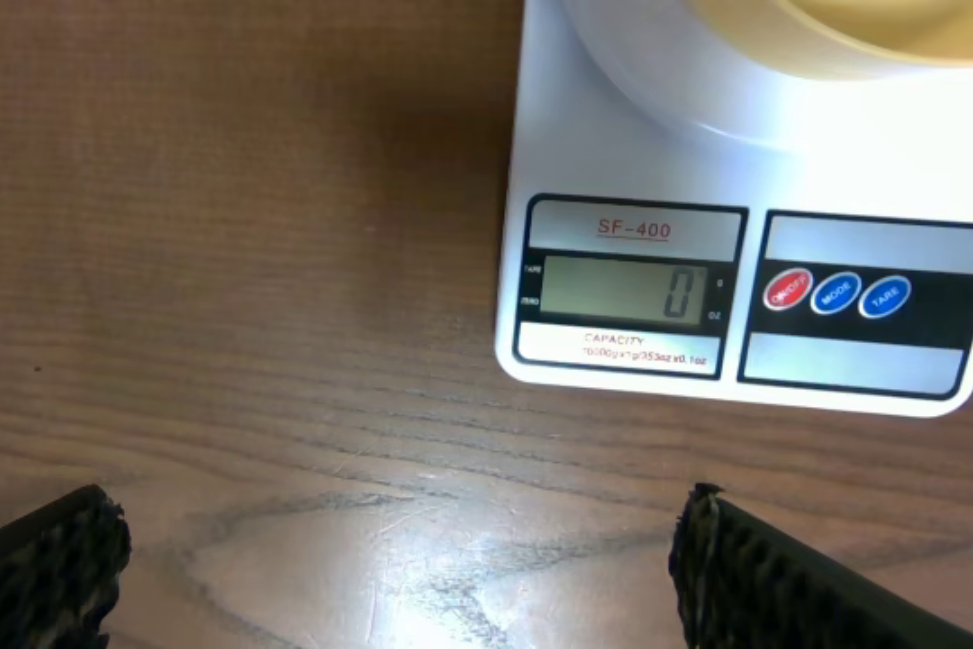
Question: Find the depth of the white digital scale at (739, 246). Give it in metres. Just the number.
Answer: 0.182

Question: Per the end effector's camera, does it need to go up or down to point at the white digital scale at (739, 246)?
Answer: up

Question: Compared with the jaws, is the display at (640, 291) on the left or the right?
Answer: right

Question: If I wanted my jaws lined up with the white digital scale at (739, 246), how far would I slide sideways in metres? Just the number. Use signs: + is left.
Answer: -0.104

